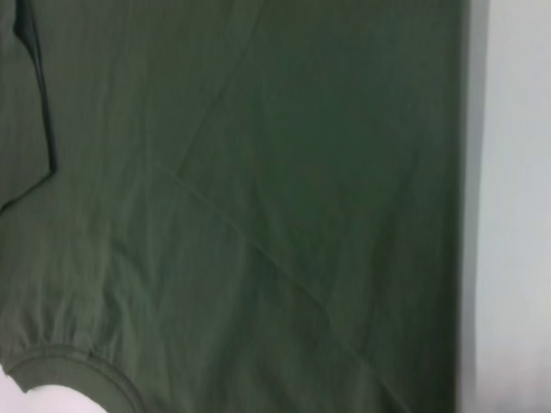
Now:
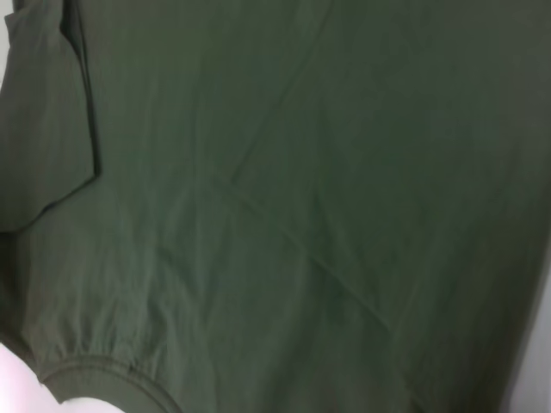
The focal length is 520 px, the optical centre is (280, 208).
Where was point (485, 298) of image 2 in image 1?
[394, 271]
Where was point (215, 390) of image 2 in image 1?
[167, 369]
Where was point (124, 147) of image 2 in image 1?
[78, 144]
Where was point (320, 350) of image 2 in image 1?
[259, 326]
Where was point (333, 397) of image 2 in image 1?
[270, 368]
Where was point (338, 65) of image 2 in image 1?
[269, 65]
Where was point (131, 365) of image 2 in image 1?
[90, 351]
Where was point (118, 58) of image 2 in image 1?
[70, 59]
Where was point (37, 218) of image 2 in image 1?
out of view
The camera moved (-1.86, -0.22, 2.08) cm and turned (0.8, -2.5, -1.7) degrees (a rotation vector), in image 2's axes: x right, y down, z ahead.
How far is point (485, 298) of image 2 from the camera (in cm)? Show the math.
Same point in image 1: (394, 271)
Lens distortion: small
With the camera's turn undone = (394, 271) rotated by (-0.8, 2.5, 1.7) degrees = (416, 283)
Shift in x = 416 - 485 = -69 px
Pixels from centre = 416 - 280 = 136 px
Depth = (focal length * move right - pixels from centre * move ahead) / shift = (520 * (-1.86) - 136 * 2.08) / (-69) = (-967.2 - 282.88) / (-69) = -1250.08 / (-69) = 18.1 cm
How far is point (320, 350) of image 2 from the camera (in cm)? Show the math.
Same point in image 1: (259, 326)
Lens distortion: small
With the camera's turn undone = (259, 326) rotated by (-0.8, 2.5, 1.7) degrees = (278, 333)
Shift in x = 278 - 320 = -42 px
Pixels from centre = 278 - 280 = -2 px
Depth = (focal length * move right - pixels from centre * move ahead) / shift = (520 * (-1.86) - (-2) * 2.08) / (-42) = (-967.2 - (-4.16)) / (-42) = -963.04 / (-42) = 22.9 cm
